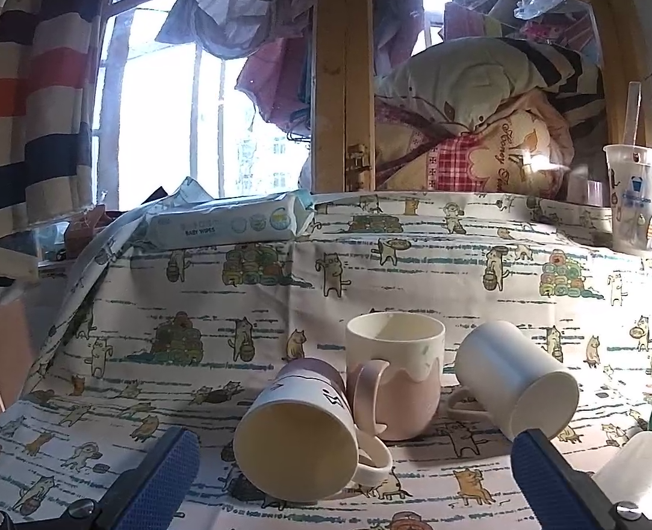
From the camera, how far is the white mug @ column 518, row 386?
241 millimeters
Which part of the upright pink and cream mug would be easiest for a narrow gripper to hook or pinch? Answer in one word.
Handle
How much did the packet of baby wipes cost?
I can't tell what the baby wipes cost, because no price can be seen in the photo.
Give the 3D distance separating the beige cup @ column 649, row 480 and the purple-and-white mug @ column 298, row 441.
207 millimeters
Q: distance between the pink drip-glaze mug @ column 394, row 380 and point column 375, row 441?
49 millimeters
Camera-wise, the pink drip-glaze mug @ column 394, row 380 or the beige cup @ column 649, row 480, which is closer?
The beige cup
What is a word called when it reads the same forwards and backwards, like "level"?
A word that reads the same in both directions is called a palindrome.
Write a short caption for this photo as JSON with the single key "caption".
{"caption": "Mugs on a cat-patterned cloth beside a bright window"}
